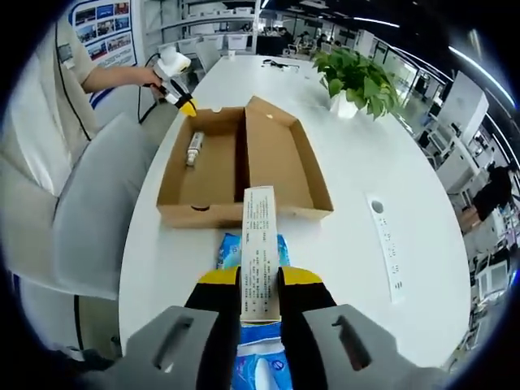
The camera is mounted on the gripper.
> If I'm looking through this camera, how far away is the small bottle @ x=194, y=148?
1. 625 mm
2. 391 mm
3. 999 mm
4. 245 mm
2
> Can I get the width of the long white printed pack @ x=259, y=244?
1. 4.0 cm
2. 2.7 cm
2
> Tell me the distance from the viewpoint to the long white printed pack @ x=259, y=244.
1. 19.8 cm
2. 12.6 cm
2
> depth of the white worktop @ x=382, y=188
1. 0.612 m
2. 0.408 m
2
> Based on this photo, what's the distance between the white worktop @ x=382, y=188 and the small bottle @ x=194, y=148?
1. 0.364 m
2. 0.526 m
2
